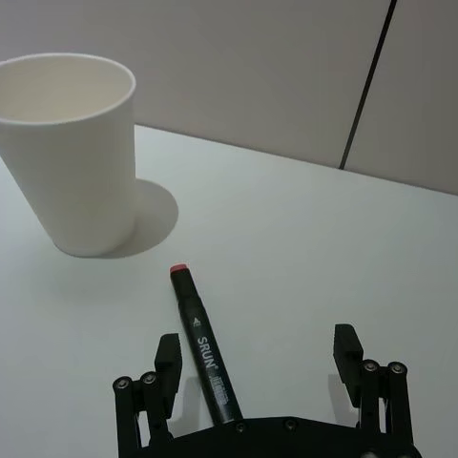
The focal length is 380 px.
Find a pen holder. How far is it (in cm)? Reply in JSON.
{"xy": [65, 162], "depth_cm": 21.6}
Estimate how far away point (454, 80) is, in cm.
29.5
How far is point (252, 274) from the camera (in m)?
0.28
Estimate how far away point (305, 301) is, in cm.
26.7
